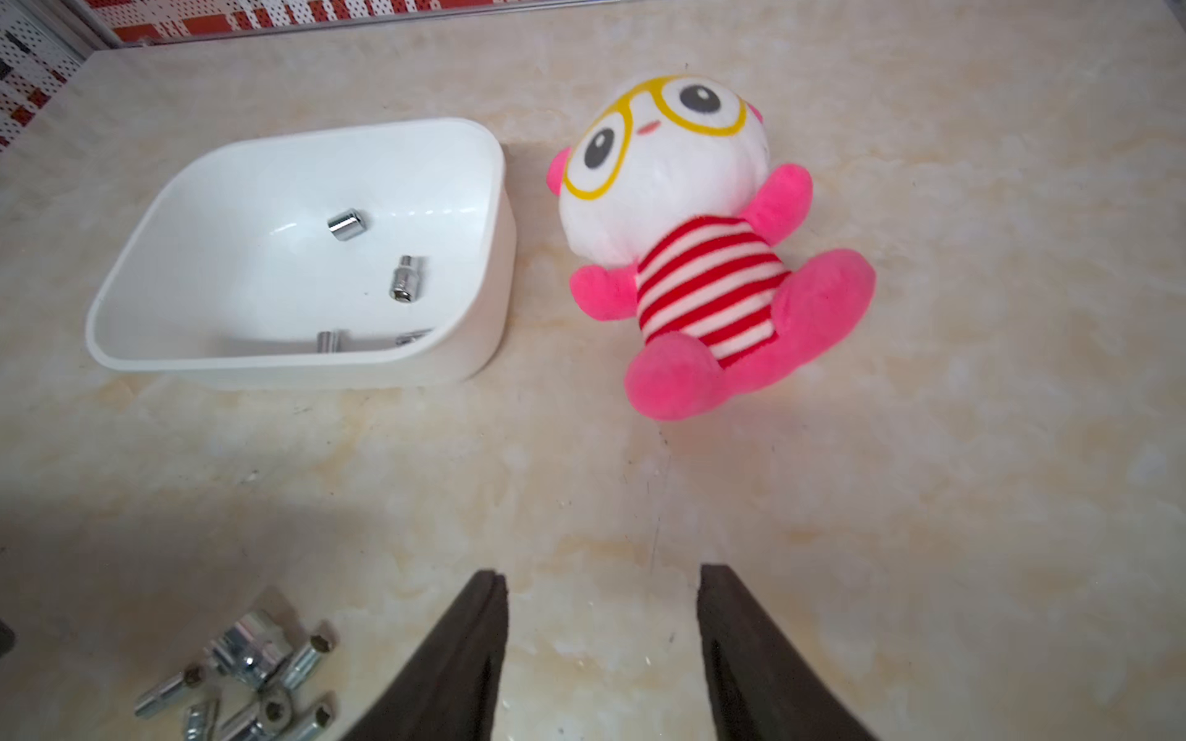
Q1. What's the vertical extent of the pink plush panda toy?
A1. The pink plush panda toy rises 3.6 inches from the table.

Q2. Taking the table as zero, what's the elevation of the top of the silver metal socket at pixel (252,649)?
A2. Measured up from the table, the highest point of the silver metal socket at pixel (252,649) is at 0.9 inches.

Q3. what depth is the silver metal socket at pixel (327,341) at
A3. The camera is separated from the silver metal socket at pixel (327,341) by 11.3 inches.

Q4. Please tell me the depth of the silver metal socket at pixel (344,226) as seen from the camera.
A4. In camera coordinates, the silver metal socket at pixel (344,226) has a depth of 12.6 inches.

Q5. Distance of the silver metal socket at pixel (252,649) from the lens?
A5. The camera sees the silver metal socket at pixel (252,649) at a depth of 8.0 inches.

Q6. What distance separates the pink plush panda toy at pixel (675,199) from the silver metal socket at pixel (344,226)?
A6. The direct distance between the pink plush panda toy at pixel (675,199) and the silver metal socket at pixel (344,226) works out to 10.3 inches.

